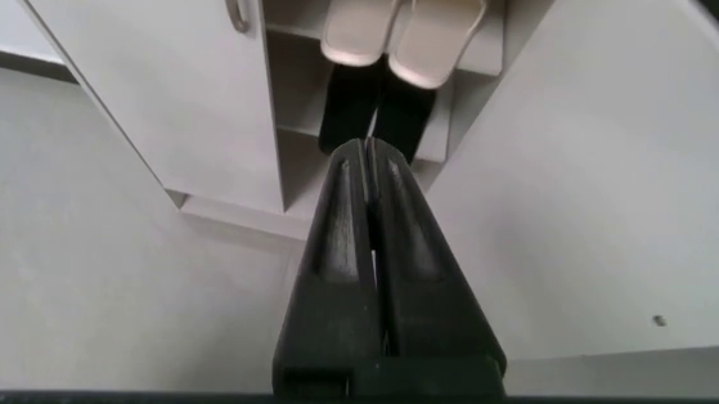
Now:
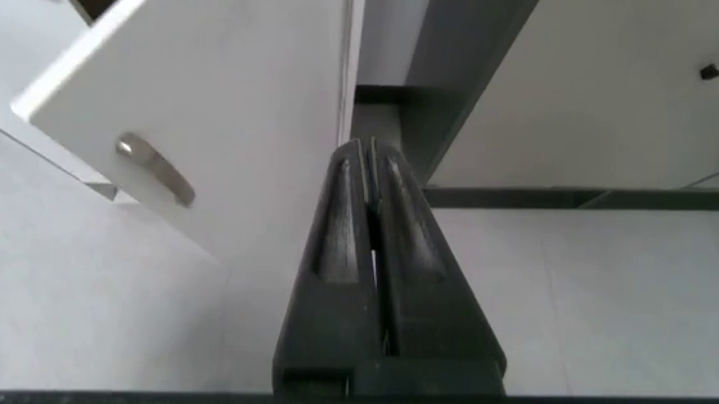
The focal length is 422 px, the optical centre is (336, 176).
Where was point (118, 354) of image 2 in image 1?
[154, 363]
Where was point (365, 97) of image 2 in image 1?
hidden
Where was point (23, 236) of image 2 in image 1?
[87, 226]
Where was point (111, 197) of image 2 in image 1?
[179, 205]
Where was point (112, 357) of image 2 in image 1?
[147, 364]
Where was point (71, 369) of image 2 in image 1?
[105, 369]
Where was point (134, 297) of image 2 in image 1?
[180, 309]
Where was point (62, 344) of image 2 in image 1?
[101, 341]
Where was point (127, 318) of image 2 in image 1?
[170, 328]
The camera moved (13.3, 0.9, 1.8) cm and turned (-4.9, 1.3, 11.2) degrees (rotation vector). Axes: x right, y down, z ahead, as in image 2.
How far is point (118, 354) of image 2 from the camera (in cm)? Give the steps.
Same point in image 1: (154, 363)
Lens distortion: small
Corrected for the turn = (154, 363) rotated by (4.9, -1.3, -11.2) degrees = (185, 354)
Shift in x = 185 - 118 = 67 px
Pixels from centre = 185 - 336 = -151 px
Depth = (focal length · move right - pixels from centre · move ahead) / shift = (422 · 13.3 - (-151) · 1.8) / 67 = (5612.6 - (-271.8)) / 67 = 5884.4 / 67 = 87.8 cm
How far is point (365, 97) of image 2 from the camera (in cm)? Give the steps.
Same point in image 1: hidden, so can't triangulate
Depth by eye ≈ 111.3 cm
